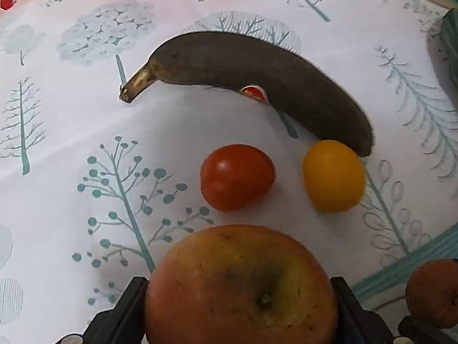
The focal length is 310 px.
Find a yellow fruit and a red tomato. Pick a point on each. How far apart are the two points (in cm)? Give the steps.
Yellow fruit: pixel (334, 175), depth ≈ 13.4 cm
Red tomato: pixel (236, 177), depth ≈ 13.5 cm
Gap in the image plane ≈ 4.5 cm
Depth gap = 13.5 − 13.4 = 0.1 cm
Distance = √(gap in the image plane² + depth gap²) = √(4.5² + 0.1²) = 4.5 cm
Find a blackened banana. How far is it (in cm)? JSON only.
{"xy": [265, 86], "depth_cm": 15.7}
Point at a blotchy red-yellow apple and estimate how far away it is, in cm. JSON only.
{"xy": [239, 314], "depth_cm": 7.6}
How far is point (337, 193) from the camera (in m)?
0.136
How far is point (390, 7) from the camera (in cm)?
22.3
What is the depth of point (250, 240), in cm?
9.3
